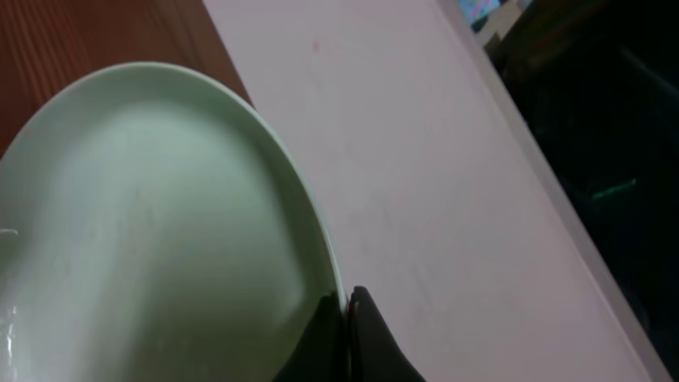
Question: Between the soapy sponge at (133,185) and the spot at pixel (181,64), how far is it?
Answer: I can't tell, because I don't see any soapy sponge.

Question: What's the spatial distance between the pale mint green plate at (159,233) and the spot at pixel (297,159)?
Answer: Roughly 0.485 metres in a straight line.

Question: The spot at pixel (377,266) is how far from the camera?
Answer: I'd estimate 0.570 metres.

